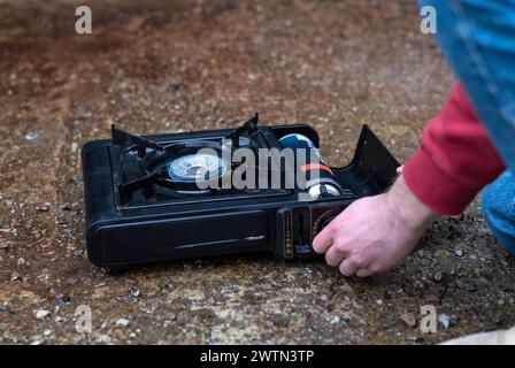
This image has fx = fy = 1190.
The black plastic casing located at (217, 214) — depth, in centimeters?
138.2 cm
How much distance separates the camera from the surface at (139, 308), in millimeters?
1398 mm
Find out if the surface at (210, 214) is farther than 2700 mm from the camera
nope
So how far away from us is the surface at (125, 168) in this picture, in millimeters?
1485 mm
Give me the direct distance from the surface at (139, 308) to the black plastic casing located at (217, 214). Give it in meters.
0.146 m
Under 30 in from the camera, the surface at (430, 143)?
nope
